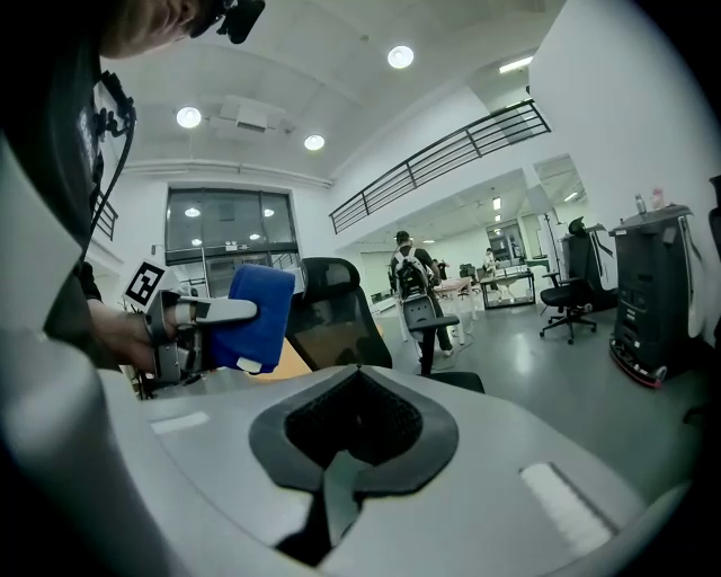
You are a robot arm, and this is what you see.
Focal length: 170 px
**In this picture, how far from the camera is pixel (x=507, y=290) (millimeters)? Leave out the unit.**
2732

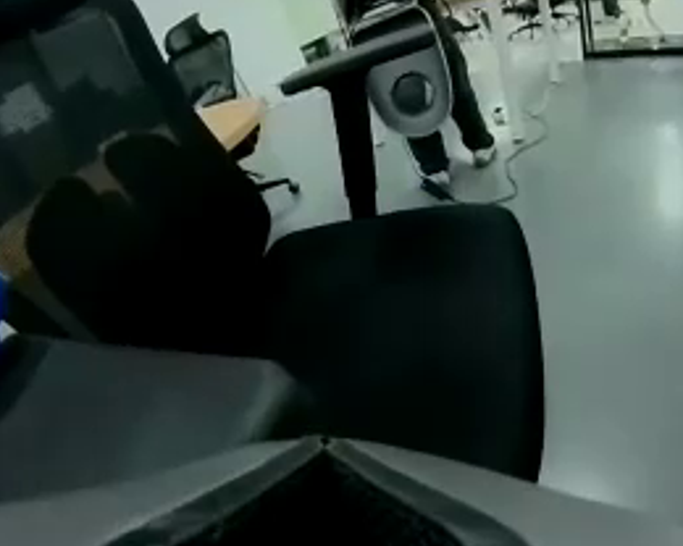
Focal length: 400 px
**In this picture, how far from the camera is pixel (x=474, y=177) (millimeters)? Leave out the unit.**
1757

